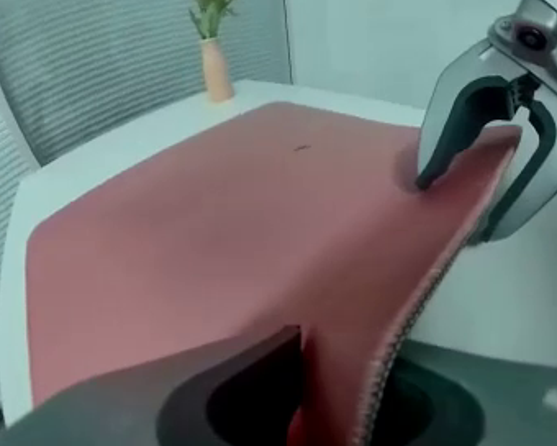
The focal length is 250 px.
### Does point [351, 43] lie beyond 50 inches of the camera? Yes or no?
no

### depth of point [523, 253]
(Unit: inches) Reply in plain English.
The estimated depth of point [523, 253] from the camera is 5.6 inches.

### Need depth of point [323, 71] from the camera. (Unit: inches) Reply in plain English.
The distance from the camera to point [323, 71] is 37.5 inches.

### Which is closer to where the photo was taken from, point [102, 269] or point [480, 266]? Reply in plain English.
Comparing how far point [102, 269] and point [480, 266] are from the camera, the nearer is point [480, 266].

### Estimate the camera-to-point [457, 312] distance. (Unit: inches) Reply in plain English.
The distance from the camera to point [457, 312] is 5.1 inches.

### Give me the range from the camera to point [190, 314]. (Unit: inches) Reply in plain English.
Point [190, 314] sits 6.3 inches from the camera.

